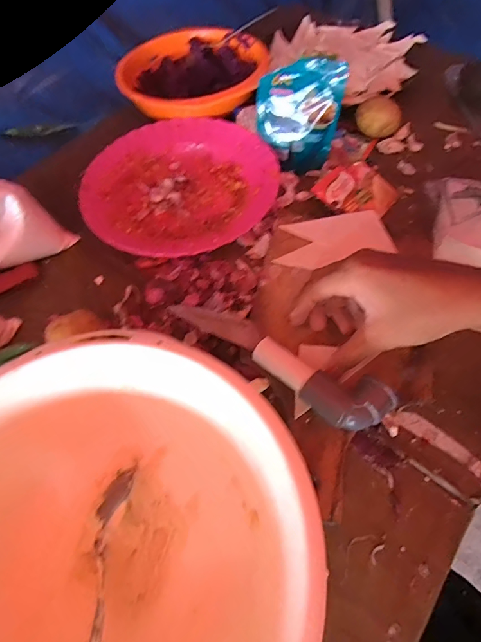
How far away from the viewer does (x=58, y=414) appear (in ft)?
0.96

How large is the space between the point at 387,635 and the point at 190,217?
40.4 centimetres

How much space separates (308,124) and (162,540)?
431 millimetres

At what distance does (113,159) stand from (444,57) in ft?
1.60

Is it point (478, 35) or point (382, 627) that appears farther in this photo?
point (478, 35)

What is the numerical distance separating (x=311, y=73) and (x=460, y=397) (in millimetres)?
349

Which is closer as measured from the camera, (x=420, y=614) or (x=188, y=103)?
(x=420, y=614)

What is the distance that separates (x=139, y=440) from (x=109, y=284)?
174mm

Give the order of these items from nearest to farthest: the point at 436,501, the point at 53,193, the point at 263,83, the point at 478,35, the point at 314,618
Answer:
the point at 314,618 < the point at 436,501 < the point at 263,83 < the point at 53,193 < the point at 478,35

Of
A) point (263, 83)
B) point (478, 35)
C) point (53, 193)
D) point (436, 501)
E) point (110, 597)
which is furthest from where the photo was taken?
point (478, 35)

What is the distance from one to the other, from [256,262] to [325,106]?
18.4 cm

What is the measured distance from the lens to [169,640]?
260mm

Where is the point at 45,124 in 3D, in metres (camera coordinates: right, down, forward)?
(-0.347, -0.351, 0.712)

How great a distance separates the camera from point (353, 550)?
28.5cm

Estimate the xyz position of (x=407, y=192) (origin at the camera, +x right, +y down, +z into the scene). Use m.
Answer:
(0.196, -0.151, 0.468)

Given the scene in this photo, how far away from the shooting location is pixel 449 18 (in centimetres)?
119.0

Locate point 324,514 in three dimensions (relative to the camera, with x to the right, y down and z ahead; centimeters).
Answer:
(6.1, 14.0, 29.0)

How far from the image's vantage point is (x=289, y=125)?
0.46 meters

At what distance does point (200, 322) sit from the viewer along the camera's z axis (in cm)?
36.0

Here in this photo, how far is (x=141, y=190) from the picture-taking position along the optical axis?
484mm

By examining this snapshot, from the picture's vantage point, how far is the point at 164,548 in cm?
28.3

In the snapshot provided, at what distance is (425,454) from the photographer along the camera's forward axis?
320 mm

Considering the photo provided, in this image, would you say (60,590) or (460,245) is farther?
(460,245)
